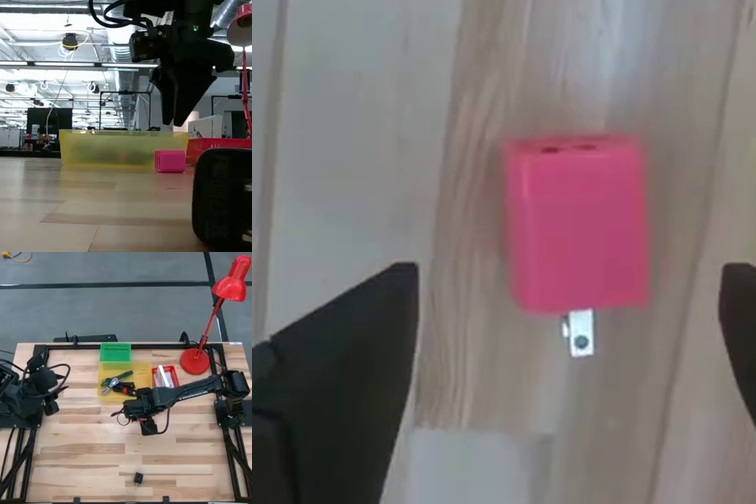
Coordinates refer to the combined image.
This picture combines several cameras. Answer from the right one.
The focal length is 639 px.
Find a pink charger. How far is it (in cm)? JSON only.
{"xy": [578, 224], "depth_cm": 14.9}
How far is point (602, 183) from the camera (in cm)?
14.8
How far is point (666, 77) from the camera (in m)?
0.179
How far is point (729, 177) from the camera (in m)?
0.187
